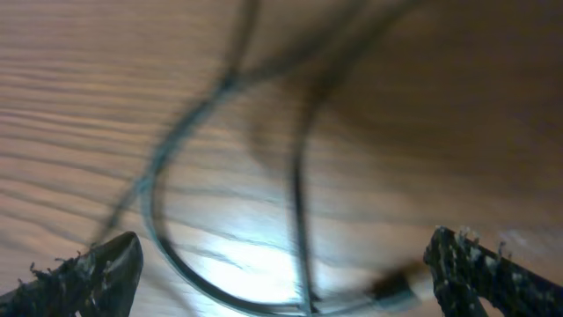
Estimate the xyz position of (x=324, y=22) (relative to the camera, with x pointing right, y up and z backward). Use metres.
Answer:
(0.024, 0.071, -0.150)

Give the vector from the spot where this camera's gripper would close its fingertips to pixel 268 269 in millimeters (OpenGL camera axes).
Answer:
(-6, -29, -69)

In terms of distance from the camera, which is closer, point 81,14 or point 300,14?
point 300,14

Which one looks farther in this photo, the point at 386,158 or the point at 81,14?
the point at 81,14

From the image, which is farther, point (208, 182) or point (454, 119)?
point (208, 182)

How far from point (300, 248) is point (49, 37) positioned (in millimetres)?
203

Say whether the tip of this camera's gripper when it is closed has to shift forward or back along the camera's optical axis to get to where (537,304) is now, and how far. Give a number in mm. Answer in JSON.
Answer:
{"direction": "back", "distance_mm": 41}

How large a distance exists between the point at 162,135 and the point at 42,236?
113 mm

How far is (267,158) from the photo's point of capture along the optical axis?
16.0 cm

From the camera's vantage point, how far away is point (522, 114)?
13.7cm

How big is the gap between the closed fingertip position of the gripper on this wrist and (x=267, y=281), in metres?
0.079

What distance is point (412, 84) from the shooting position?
14.4 centimetres

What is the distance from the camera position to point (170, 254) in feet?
0.571

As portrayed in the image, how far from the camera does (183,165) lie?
169 millimetres

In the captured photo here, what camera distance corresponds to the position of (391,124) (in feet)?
0.483

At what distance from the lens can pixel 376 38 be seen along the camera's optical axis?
0.146 m

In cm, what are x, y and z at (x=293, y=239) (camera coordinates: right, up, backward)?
(0.8, -4.6, -16.0)

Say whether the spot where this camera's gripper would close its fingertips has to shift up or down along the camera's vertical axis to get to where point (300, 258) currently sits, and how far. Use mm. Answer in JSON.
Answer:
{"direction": "down", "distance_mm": 22}

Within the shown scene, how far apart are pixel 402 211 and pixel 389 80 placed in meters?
0.068

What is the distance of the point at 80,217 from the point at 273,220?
0.128m

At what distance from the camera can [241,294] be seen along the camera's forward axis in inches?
6.60

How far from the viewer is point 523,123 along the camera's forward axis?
5.39 inches

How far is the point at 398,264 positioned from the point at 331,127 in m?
0.082

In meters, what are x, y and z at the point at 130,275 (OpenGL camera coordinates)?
(-0.047, -0.038, -0.091)

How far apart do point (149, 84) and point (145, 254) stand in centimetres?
10.4
